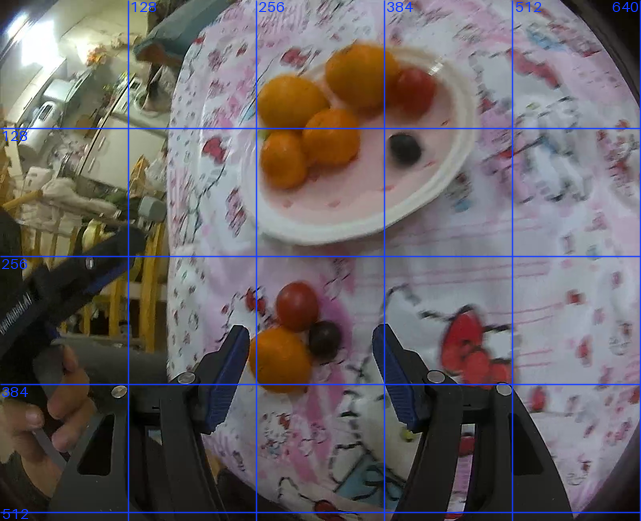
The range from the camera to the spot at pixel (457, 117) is 11.2 cm.
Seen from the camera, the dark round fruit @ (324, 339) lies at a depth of 14.9 cm.
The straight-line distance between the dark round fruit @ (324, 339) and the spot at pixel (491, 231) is 11.6 cm.
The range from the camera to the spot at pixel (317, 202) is 17.8 cm.
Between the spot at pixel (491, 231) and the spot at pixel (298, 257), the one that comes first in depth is the spot at pixel (491, 231).
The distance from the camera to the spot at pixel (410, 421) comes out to 6.2 cm.
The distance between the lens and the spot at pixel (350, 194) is 16.5 cm.
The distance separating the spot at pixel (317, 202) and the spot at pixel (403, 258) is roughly 7.7 cm.
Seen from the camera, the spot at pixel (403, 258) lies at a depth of 13.5 cm.
